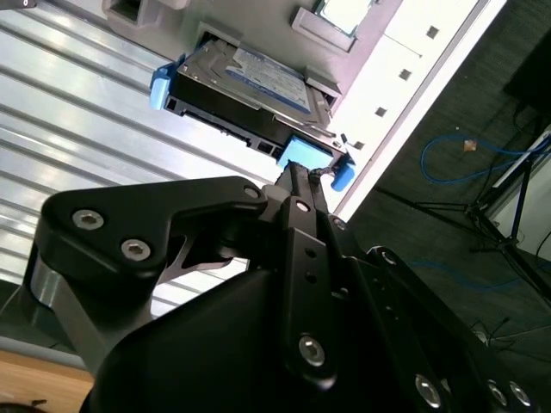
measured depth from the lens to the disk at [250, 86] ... 200mm
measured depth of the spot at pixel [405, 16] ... 289mm
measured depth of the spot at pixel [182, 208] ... 91mm
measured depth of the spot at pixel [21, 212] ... 400mm
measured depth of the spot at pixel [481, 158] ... 1231mm
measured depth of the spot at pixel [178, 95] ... 175mm
